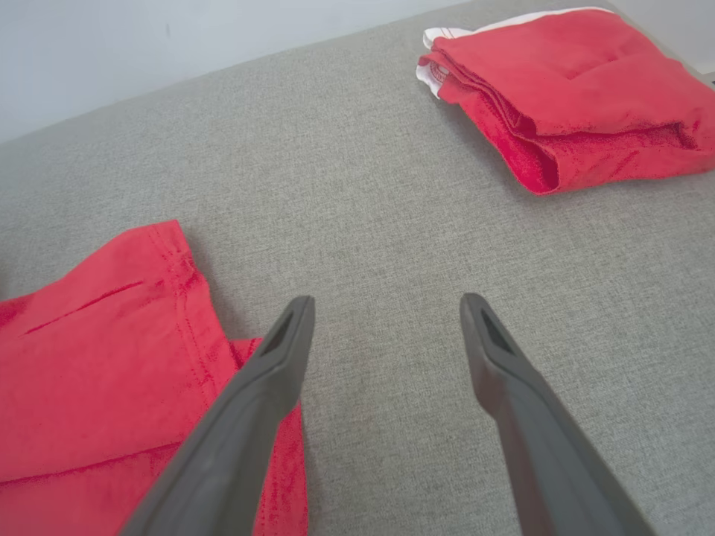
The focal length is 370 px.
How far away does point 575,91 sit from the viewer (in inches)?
7.32

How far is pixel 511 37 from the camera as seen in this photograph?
24.6 cm

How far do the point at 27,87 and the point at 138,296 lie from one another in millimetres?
517

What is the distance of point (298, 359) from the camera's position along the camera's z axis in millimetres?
93

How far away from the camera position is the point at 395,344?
182 mm

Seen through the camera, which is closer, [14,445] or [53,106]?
[14,445]

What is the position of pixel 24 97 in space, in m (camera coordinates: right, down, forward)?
(-0.445, -0.228, 0.532)

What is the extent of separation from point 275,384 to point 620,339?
0.166m

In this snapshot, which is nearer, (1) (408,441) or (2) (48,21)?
(1) (408,441)

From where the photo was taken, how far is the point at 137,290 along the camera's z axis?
207 mm

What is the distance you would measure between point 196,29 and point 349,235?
44.2 centimetres

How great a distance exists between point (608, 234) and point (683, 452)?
11.4 centimetres

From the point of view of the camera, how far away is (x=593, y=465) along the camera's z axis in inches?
2.10

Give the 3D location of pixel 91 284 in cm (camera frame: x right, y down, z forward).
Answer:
(-14.6, 1.0, 21.4)

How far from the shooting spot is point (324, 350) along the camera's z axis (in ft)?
0.620

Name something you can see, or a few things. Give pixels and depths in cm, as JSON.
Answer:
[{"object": "folded red cloth", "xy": [592, 83], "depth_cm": 19.2}]

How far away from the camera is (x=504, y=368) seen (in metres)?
0.077

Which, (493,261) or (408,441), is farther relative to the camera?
(493,261)
